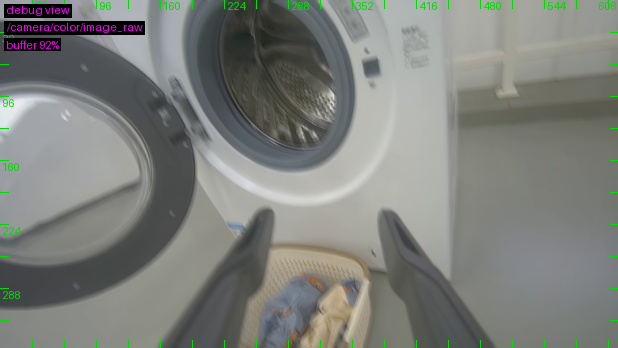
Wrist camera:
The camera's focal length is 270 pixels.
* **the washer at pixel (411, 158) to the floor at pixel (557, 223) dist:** 48.2cm.
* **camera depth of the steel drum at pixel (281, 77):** 84.6cm.
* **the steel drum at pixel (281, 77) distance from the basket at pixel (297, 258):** 54.9cm.
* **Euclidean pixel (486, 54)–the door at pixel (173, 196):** 121.2cm.
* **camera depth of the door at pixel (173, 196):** 57.0cm.
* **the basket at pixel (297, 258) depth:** 60.9cm.
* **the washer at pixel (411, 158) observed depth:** 41.2cm.
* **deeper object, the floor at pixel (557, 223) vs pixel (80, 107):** The floor at pixel (557, 223).
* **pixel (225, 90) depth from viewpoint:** 60.3cm.
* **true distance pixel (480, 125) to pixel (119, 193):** 120.3cm.
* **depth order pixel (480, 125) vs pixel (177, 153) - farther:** Pixel (480, 125).
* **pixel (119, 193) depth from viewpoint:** 50.2cm.
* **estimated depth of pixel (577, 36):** 90.5cm.
